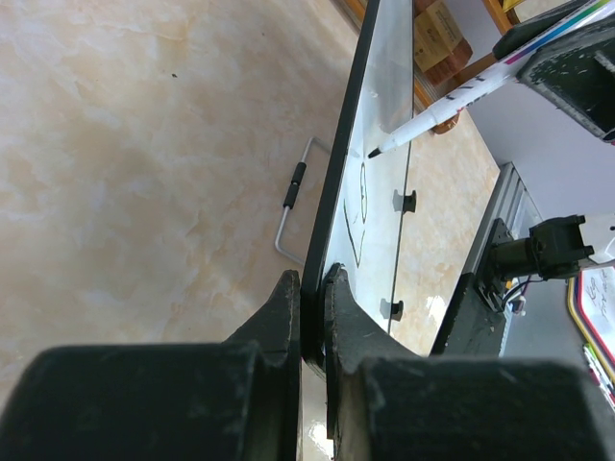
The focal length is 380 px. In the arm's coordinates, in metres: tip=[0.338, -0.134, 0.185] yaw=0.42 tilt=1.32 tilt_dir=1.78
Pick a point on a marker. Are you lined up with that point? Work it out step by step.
Marker: at (406, 133)
Where the gripper would land, going straight down: (171, 324)
Gap right in the image ≈ 0.038 m
Gap up in the image ≈ 0.072 m
Image right, in the arm's axes = (cos(yaw), sin(yaw)) = (cos(0.42), sin(0.42)) = (0.913, 0.408)
Image up, in the arm's axes = (-sin(yaw), cos(yaw)) = (-0.408, 0.913)
Move = gap right × image right + gap up × image up = 0.038 × (0.913, 0.408) + 0.072 × (-0.408, 0.913) = (0.005, 0.081) m
Goal = tip + move = (0.338, -0.134) + (0.005, 0.081) = (0.343, -0.053) m
Distance to move = √(0.005² + 0.081²) = 0.081 m
Lined up (within 0.02 m)? 0.081 ≥ 0.02, so no
